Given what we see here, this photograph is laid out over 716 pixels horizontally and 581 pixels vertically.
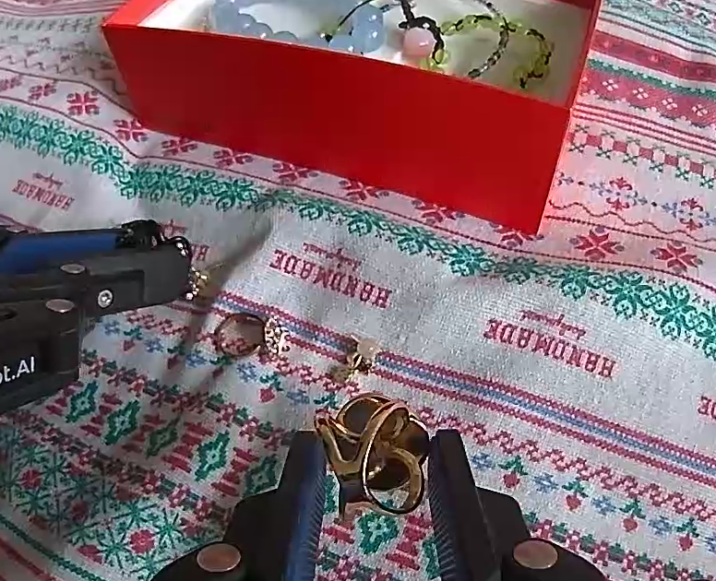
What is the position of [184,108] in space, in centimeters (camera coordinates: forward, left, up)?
(21.9, 7.2, 7.5)

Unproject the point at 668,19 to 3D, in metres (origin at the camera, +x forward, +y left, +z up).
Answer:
(0.243, -0.162, 0.145)

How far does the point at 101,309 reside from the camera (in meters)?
0.148

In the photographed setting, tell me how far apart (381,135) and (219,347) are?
0.288ft

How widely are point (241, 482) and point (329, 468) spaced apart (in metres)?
0.040

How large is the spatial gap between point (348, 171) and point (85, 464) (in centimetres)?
13.7

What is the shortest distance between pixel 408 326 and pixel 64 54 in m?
0.233

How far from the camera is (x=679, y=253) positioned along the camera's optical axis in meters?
0.173

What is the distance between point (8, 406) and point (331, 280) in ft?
0.351

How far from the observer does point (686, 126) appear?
217 mm

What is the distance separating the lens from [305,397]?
0.168 metres

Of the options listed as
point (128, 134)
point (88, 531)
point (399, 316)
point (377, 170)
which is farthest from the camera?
point (128, 134)

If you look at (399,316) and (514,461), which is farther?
(399,316)

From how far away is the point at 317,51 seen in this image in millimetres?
166

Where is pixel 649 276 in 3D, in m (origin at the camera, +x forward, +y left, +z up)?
(0.165, -0.093, 0.005)

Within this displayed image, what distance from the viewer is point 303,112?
0.633 ft

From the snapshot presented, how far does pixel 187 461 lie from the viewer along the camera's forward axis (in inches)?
5.99

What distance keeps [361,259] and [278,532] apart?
0.107m

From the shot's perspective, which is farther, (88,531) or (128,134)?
(128,134)

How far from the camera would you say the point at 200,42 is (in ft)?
0.601

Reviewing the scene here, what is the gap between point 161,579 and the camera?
7.2 centimetres

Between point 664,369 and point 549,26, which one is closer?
point 664,369

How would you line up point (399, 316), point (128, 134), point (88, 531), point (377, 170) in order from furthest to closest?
point (128, 134) → point (377, 170) → point (399, 316) → point (88, 531)
